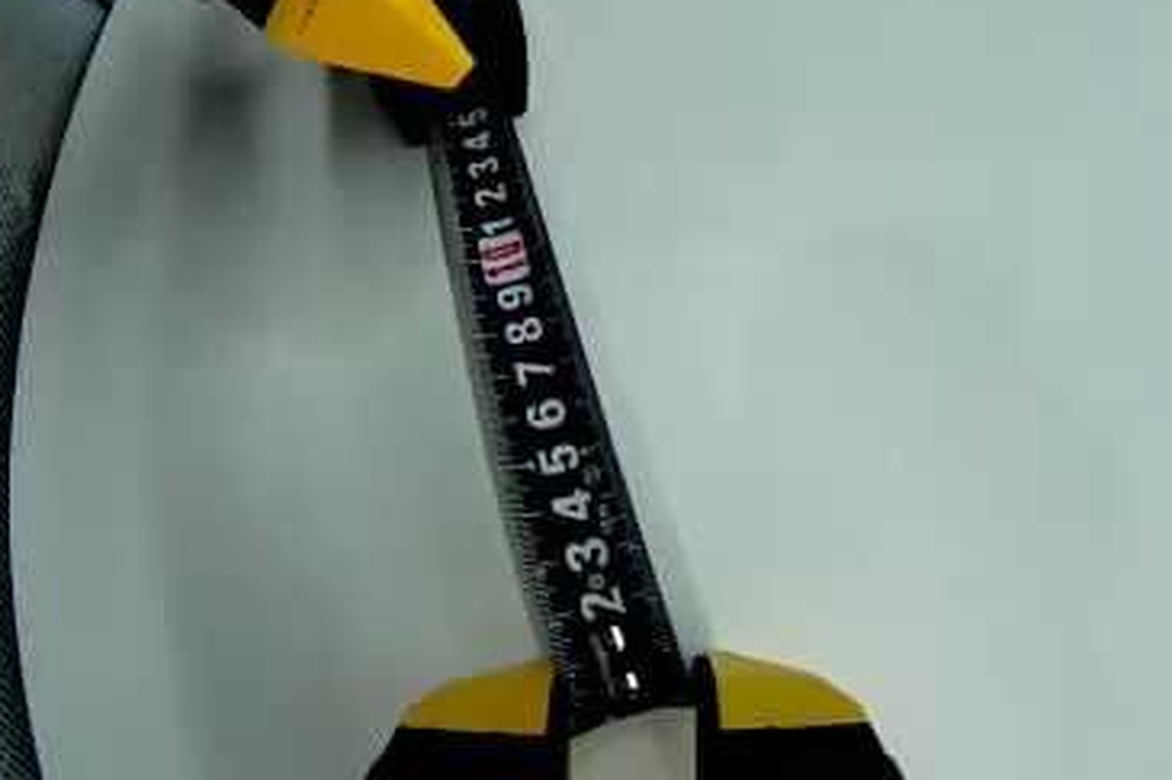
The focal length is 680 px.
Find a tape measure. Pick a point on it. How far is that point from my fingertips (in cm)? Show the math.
Where the fingertips would meet: pixel (656, 649), depth ≈ 12.5 cm
Tape measure: pixel (595, 598), depth ≈ 11.7 cm
Forward = object depth − fingertip depth = 11.7 − 12.5 = -0.8 cm
Right of the fingertips ≈ -1.1 cm
Down from the fingertips ≈ -1.5 cm
Total distance = √(forward² + right² + down²) = √((-0.8)² + (-1.1)² + (-1.5)²) = 2.0 cm
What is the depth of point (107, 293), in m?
0.174
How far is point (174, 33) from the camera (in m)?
0.233
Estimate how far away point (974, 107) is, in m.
0.183
